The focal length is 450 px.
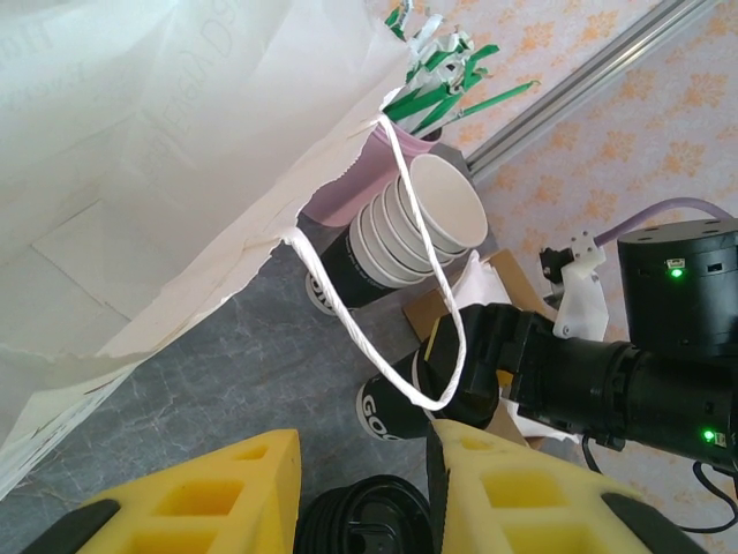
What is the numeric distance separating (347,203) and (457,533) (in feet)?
1.495

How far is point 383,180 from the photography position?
473 mm

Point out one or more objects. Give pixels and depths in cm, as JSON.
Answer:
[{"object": "takeout coffee", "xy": [392, 410], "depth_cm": 39.5}]

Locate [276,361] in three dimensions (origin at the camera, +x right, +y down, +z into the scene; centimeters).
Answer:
(-7.9, 7.6, 41.0)

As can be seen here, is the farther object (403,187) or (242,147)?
(403,187)

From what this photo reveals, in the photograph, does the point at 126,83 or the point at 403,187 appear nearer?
the point at 126,83

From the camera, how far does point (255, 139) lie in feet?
0.908

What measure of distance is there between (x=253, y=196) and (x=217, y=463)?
254mm

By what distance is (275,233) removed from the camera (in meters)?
0.118

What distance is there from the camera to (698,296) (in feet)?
0.669

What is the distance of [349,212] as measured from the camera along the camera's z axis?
517 mm

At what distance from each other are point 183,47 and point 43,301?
199mm

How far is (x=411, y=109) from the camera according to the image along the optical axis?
395mm

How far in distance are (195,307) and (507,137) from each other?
0.829 metres

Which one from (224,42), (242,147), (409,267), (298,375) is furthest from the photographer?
(298,375)

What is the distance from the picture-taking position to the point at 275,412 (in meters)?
0.387

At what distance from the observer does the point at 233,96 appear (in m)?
0.263

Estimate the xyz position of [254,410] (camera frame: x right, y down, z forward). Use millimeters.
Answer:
(-91, 110, 376)
